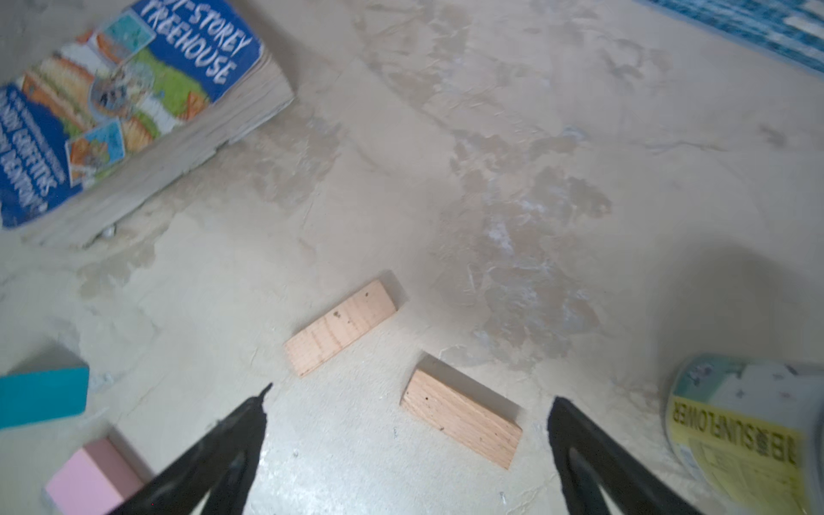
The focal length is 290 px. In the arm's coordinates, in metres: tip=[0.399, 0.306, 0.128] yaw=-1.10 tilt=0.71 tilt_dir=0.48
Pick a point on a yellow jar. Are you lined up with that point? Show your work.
Yellow jar: pixel (735, 428)
Going straight down, the gripper lands at: (405, 373)
Gap right in the image ≈ 0.175 m
Gap up in the image ≈ -0.022 m
Image right, in the arm's axes = (cos(yaw), sin(yaw)) = (cos(-1.10), sin(-1.10)) = (0.454, -0.891)
Image up, in the arm's axes = (-sin(yaw), cos(yaw)) = (0.891, 0.454)
Move = gap right × image right + gap up × image up = 0.175 × (0.454, -0.891) + (-0.022) × (0.891, 0.454) = (0.060, -0.166) m
New position = tip + move = (0.399, 0.306) + (0.060, -0.166) = (0.459, 0.140) m
Distance to move = √(0.060² + (-0.166)²) = 0.177 m
Lined up (within 0.02 m)? 0.177 ≥ 0.02, so no
